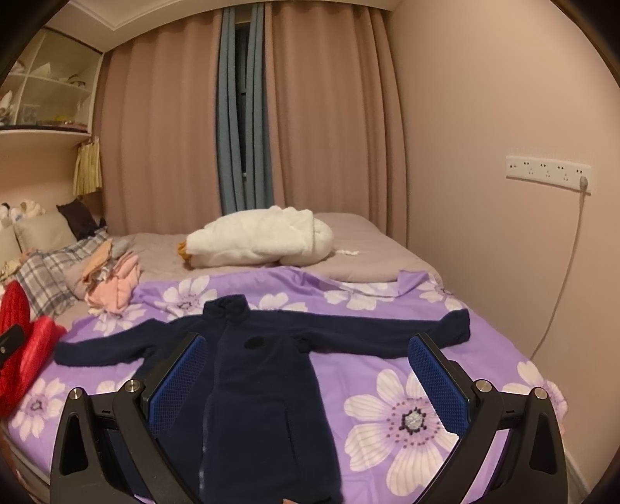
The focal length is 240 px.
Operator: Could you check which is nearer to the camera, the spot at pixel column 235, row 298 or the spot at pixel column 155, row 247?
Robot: spot at pixel column 235, row 298
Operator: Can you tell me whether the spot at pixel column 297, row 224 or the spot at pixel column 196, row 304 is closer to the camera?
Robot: spot at pixel column 196, row 304
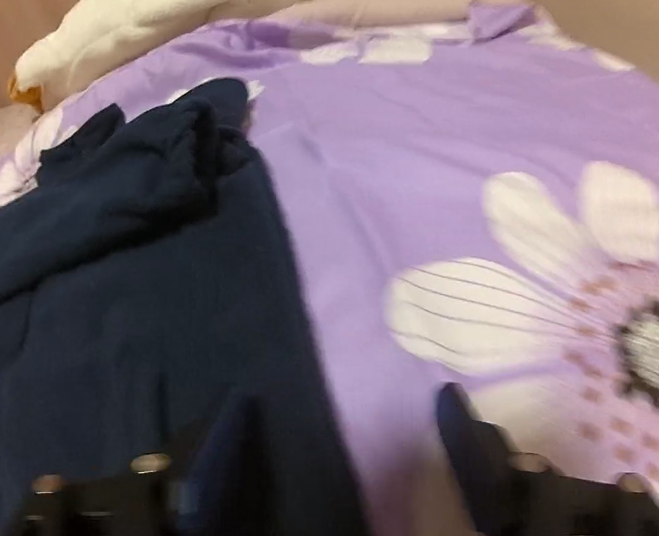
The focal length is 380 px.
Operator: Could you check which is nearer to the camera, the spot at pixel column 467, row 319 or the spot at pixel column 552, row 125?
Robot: spot at pixel column 467, row 319
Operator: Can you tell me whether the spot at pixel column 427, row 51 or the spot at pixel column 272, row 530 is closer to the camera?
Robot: spot at pixel column 272, row 530
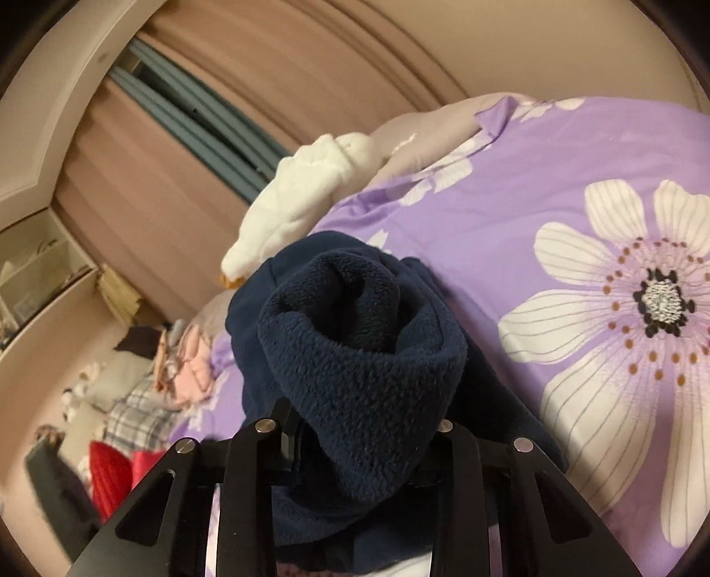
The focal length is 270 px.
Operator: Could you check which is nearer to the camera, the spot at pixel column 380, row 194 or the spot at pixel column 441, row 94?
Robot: spot at pixel column 380, row 194
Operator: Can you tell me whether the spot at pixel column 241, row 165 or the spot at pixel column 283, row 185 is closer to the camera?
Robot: spot at pixel column 283, row 185
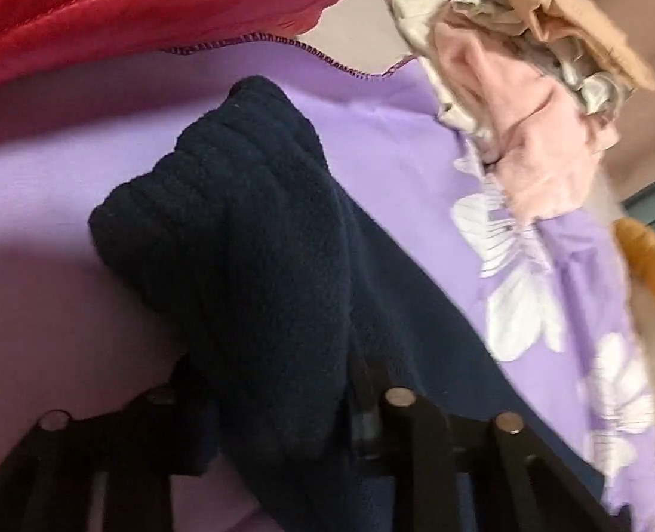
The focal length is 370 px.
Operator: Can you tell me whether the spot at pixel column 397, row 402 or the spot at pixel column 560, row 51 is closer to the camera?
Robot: spot at pixel column 397, row 402
